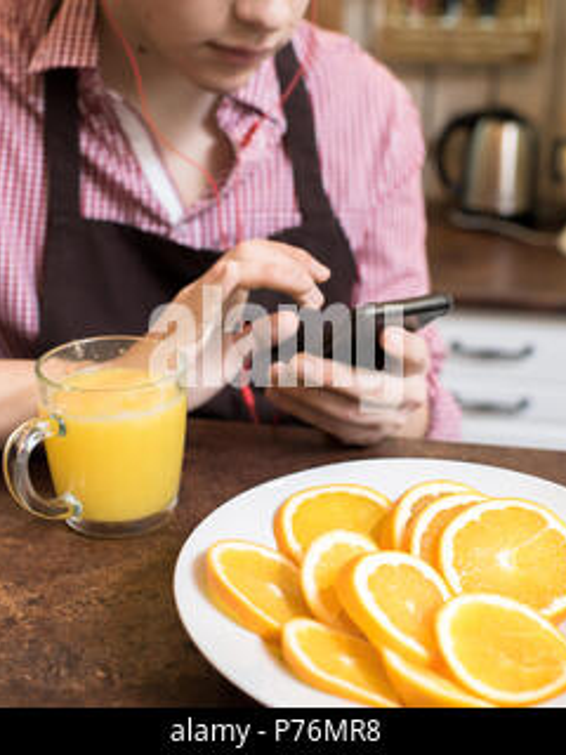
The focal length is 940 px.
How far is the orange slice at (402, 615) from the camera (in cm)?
62.1
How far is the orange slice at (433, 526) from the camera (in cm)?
71.7
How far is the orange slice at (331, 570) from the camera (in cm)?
66.7
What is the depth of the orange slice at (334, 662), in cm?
59.3
